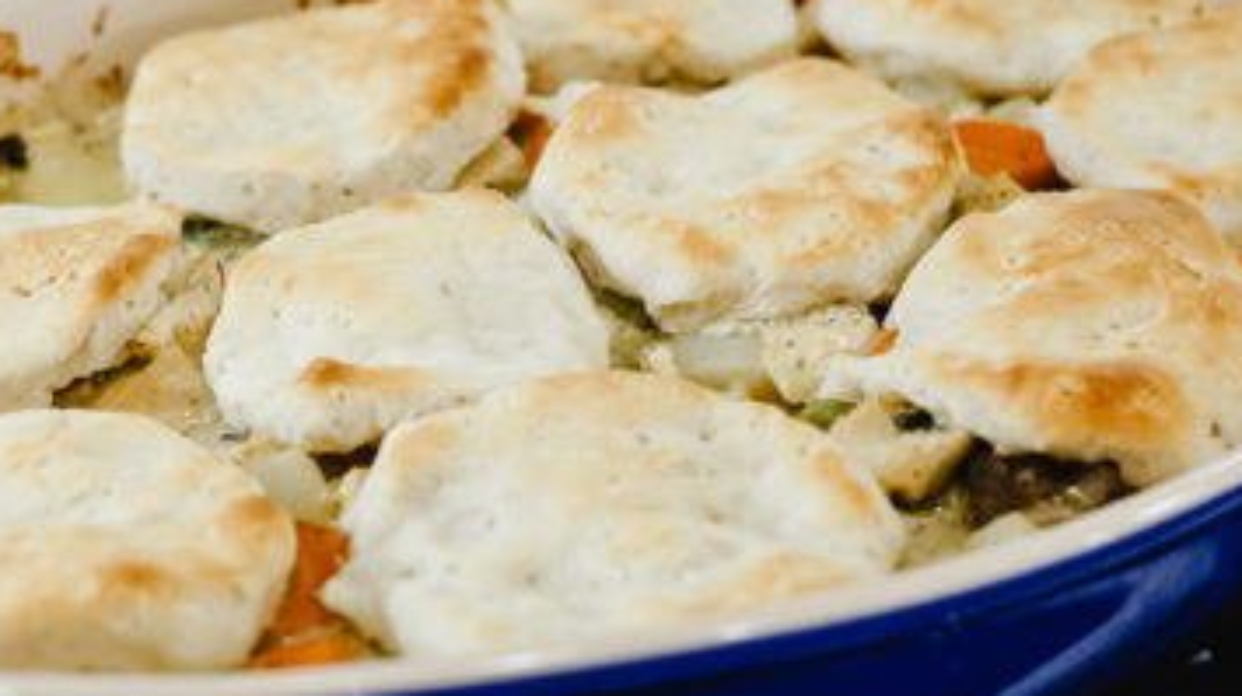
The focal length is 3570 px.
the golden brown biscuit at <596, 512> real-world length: 7 cm
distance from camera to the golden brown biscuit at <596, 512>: 48 cm
